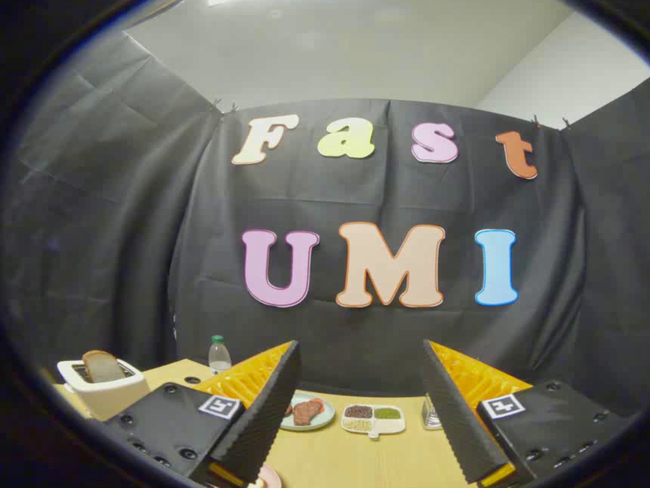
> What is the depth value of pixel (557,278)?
61 cm or so.
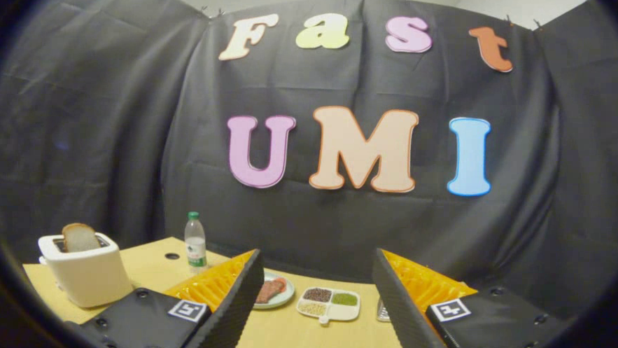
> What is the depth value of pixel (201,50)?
97 cm or so.
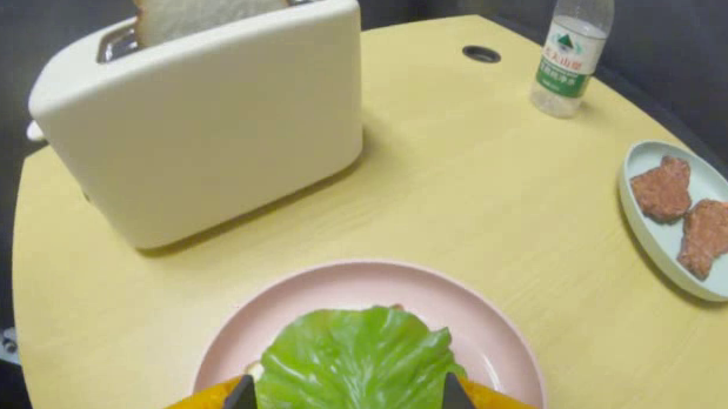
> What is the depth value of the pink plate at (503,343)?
21 cm or so.
